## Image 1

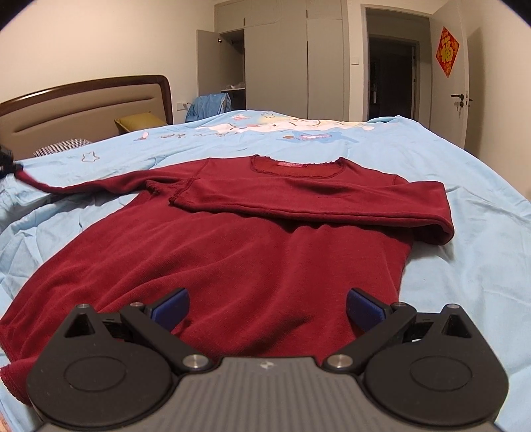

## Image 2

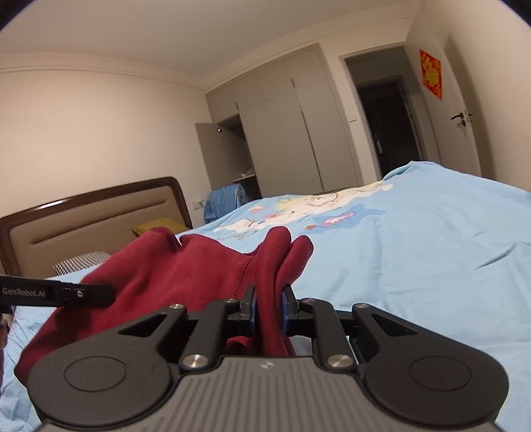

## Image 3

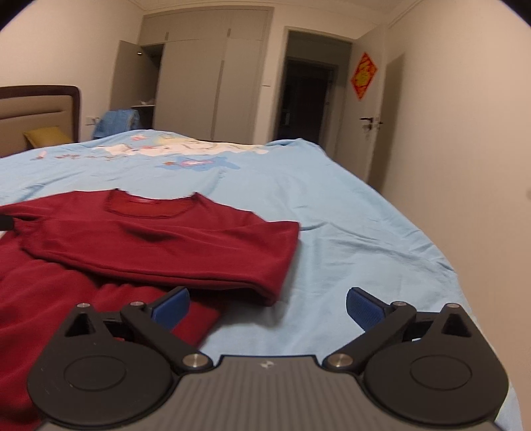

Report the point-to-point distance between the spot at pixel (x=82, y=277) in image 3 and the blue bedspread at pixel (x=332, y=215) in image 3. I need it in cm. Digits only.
39
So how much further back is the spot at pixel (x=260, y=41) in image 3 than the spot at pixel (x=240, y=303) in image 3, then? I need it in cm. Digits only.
211
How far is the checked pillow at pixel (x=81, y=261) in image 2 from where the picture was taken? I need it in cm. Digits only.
123
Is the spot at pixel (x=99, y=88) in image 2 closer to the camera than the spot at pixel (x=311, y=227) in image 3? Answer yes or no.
No.
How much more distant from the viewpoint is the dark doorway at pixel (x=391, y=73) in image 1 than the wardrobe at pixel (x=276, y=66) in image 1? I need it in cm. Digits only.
68
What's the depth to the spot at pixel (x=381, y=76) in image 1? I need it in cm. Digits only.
335
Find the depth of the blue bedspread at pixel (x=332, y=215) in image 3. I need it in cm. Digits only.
43
